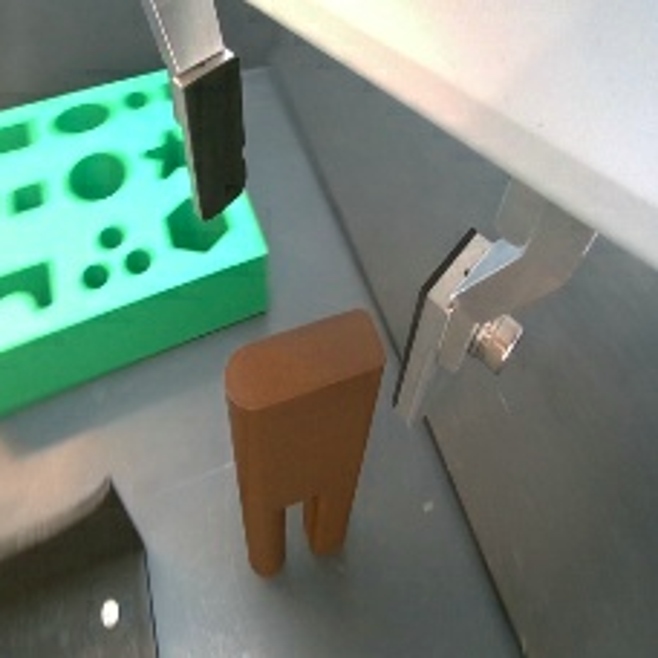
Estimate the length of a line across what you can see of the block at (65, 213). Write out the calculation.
Actual span ≈ 23.2 cm
Endpoints: (24, 108), (125, 362)
Span in pixels = sqrt((125 - 24)^2 + (362 - 108)^2) = 273 px
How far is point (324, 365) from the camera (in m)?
0.17
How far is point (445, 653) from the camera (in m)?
0.27
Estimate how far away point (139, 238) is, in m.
0.35
